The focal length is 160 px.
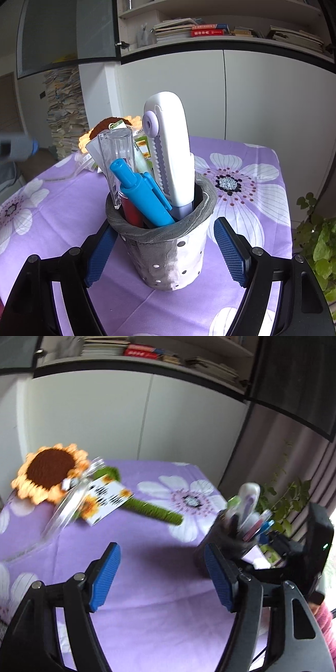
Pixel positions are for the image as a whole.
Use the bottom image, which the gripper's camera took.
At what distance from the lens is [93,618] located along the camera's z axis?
0.484 ft

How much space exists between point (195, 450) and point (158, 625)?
76.6 cm

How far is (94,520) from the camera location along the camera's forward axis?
0.246 metres

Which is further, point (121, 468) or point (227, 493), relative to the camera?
point (227, 493)

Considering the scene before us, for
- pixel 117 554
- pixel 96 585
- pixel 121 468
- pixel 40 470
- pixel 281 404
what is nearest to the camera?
pixel 96 585

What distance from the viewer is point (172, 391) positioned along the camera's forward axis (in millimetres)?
539

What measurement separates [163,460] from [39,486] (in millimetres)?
591

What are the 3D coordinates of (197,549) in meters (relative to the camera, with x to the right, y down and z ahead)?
(0.048, 0.074, 0.251)

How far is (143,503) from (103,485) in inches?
3.60

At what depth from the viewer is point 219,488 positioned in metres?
1.058

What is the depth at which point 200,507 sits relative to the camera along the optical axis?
1.243ft

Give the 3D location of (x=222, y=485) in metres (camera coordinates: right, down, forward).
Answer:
(0.366, -0.126, 1.016)

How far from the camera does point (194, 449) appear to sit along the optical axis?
0.769 metres

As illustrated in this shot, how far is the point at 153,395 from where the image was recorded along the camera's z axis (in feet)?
1.734

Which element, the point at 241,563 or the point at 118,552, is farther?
the point at 241,563

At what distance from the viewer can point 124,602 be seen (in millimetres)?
179

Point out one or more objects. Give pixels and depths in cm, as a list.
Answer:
- cup (223, 540): 18.6 cm

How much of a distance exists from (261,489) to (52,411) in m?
0.894
